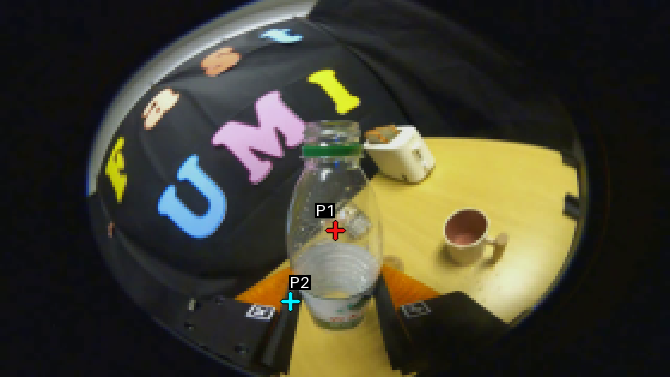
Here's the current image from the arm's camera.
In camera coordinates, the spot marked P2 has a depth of 0.08 m.
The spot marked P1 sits 0.08 m from the camera.
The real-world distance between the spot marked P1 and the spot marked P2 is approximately 0.06 m.
